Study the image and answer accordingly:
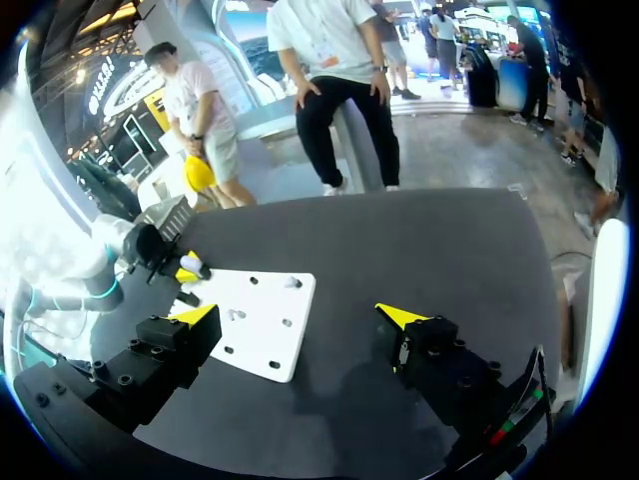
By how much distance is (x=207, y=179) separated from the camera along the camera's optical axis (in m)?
1.146

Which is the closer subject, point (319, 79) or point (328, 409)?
point (328, 409)

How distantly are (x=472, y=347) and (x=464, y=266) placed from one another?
0.108m

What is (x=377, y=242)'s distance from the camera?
30.4cm

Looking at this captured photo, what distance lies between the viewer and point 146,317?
0.379 metres

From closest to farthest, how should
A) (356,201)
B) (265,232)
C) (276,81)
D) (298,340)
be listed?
(298,340) < (356,201) < (265,232) < (276,81)

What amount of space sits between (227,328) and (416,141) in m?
2.062

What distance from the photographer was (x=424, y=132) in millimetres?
1719

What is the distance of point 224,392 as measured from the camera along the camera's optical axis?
0.223 meters

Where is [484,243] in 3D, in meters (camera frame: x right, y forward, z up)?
(0.251, 0.221, -0.013)

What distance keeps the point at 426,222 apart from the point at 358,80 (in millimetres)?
841

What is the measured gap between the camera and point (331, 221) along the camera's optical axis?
0.371 m

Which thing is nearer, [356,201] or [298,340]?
[298,340]

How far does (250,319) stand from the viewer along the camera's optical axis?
0.290 metres

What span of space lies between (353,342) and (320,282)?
102 millimetres

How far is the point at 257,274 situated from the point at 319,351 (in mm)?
169

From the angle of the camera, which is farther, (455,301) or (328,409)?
(455,301)

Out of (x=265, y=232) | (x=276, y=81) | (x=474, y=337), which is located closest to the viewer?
(x=474, y=337)

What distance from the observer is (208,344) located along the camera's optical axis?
0.082 metres

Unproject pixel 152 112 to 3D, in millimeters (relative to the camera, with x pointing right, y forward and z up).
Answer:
(-3787, 3476, 2978)

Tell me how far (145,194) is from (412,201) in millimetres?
2051

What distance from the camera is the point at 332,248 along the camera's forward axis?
0.331 m

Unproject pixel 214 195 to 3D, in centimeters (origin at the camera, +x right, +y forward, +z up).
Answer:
(-63.8, 134.1, 26.6)
